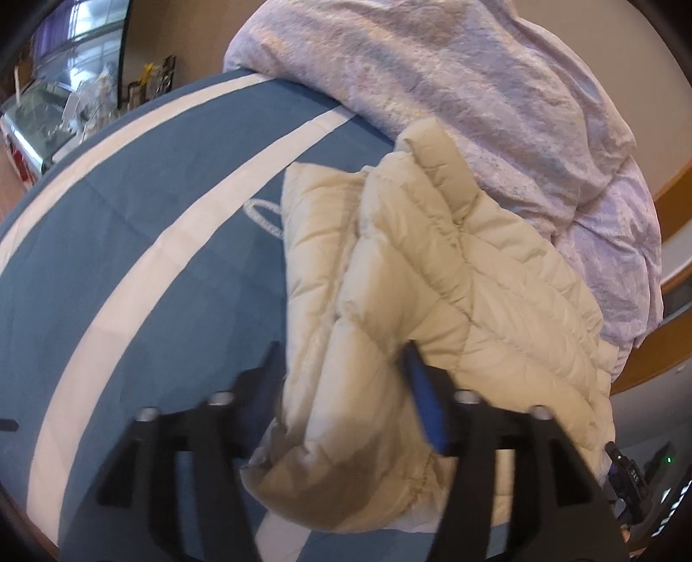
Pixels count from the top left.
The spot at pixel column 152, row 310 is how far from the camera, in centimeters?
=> around 12.0 centimeters
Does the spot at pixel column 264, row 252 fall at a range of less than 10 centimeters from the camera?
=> no
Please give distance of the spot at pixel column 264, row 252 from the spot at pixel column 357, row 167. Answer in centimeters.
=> around 15.2 centimeters
